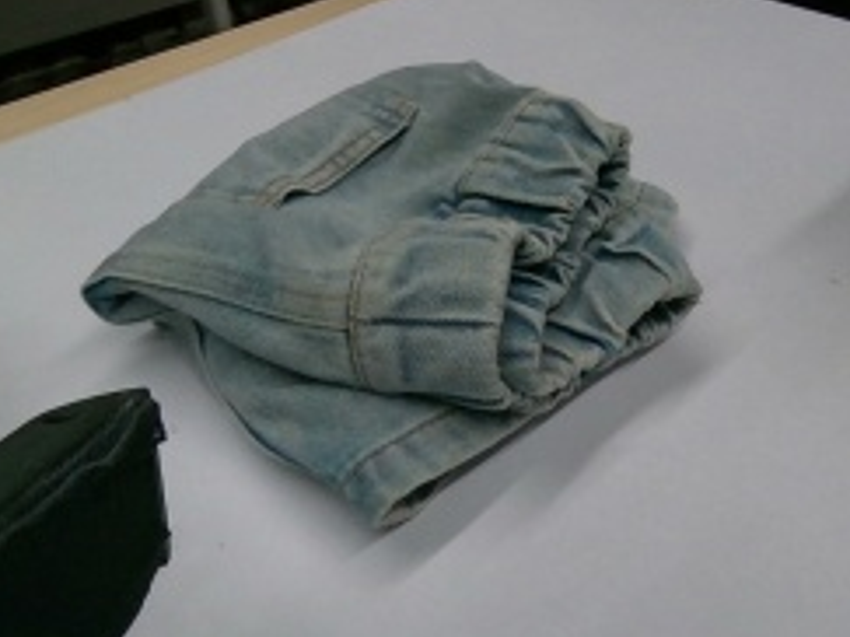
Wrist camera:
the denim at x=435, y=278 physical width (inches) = 6
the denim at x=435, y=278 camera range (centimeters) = 22
